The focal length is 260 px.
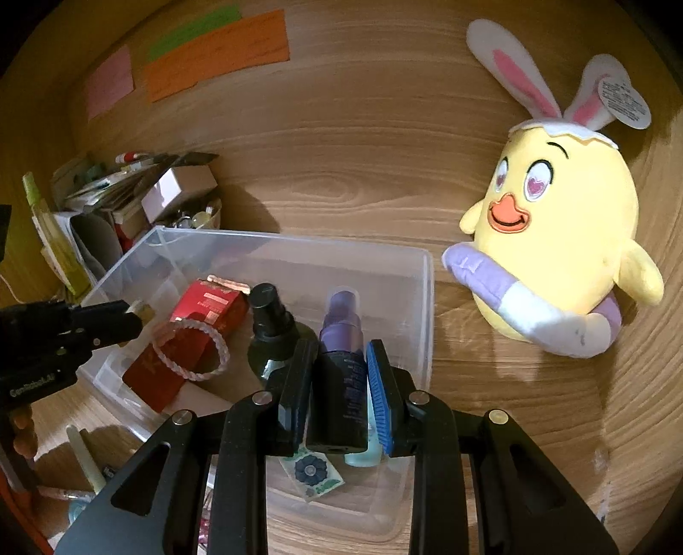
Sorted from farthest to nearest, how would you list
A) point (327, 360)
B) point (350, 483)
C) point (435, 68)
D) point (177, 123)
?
point (177, 123) > point (435, 68) > point (350, 483) > point (327, 360)

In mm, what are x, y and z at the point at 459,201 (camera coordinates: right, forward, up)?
(134, 255, 89)

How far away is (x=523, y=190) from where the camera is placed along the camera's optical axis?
0.436ft

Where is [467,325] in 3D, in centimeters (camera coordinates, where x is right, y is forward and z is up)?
(11.4, 20.7, -3.6)

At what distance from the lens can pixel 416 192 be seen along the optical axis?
262 mm

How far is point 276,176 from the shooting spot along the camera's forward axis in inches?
11.12

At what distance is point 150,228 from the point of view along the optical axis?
27.0 centimetres

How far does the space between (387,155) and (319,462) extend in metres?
0.267

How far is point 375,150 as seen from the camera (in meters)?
0.242

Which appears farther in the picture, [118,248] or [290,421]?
[118,248]

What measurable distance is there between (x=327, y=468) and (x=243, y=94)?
0.337m

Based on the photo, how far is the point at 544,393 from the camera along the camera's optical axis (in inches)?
5.82

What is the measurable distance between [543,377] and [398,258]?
6.32 inches

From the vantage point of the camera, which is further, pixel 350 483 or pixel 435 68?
pixel 435 68

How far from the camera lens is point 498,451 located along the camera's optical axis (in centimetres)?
4.9

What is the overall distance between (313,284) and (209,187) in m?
0.195

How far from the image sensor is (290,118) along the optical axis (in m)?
0.234
